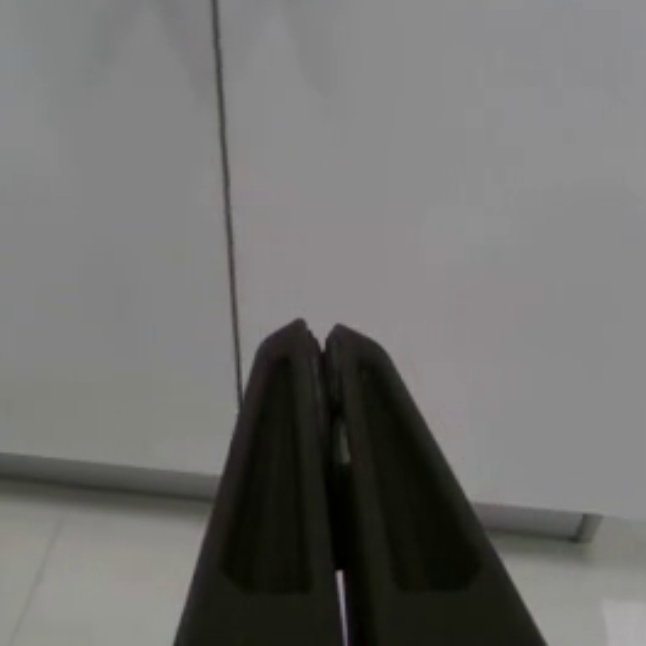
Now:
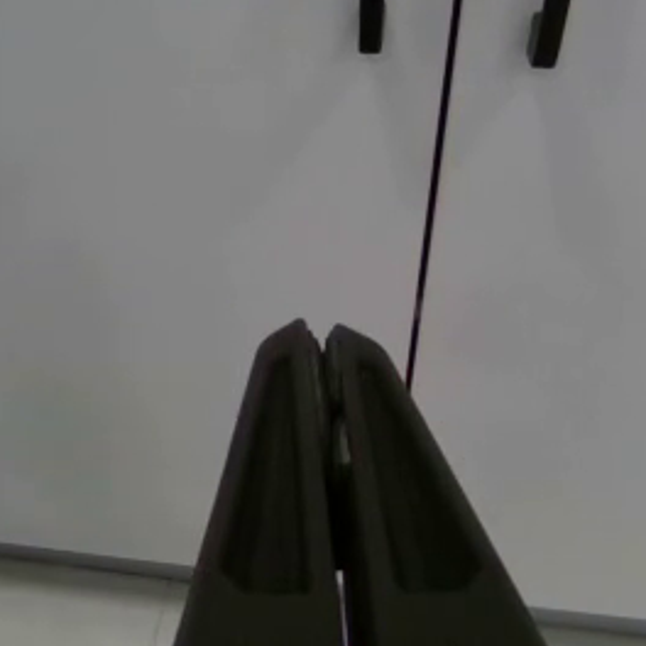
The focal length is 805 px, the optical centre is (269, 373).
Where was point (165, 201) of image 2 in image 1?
[8, 109]
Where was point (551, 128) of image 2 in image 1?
[299, 37]
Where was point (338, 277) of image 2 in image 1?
[156, 175]
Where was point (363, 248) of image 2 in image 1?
[171, 147]
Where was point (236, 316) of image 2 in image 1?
[80, 214]
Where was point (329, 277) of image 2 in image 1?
[148, 175]
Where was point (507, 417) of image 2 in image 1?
[315, 302]
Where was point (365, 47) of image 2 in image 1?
out of view
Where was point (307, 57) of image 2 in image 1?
out of view
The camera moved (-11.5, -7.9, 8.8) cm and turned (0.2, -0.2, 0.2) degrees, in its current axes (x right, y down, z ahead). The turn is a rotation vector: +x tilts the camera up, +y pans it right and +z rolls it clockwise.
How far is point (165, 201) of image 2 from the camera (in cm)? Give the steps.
Same point in image 1: (8, 109)
Lens distortion: small
Without the rotation = (8, 109) rotated by (-0.2, 0.2, -0.2) degrees = (10, 113)
Shift in x = 10 - 165 = -155 px
Pixels from centre = 10 - 269 = -259 px
Depth = (focal length × move right - pixels from centre × move ahead) / shift = (805 × (-11.5) - (-259) × 8.8) / (-155) = (-9257.5 - (-2279.2)) / (-155) = -6978.3 / (-155) = 45.0 cm
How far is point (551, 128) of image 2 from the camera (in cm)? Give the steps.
Same point in image 1: (299, 37)
Lens distortion: small
Without the rotation = (299, 37) rotated by (-0.2, 0.2, -0.2) degrees = (301, 40)
Shift in x = 301 - 551 = -250 px
Pixels from centre = 301 - 269 = 32 px
Depth = (focal length × move right - pixels from centre × move ahead) / shift = (805 × (-11.5) - 32 × 8.8) / (-250) = (-9257.5 - 281.6) / (-250) = -9539.1 / (-250) = 38.2 cm
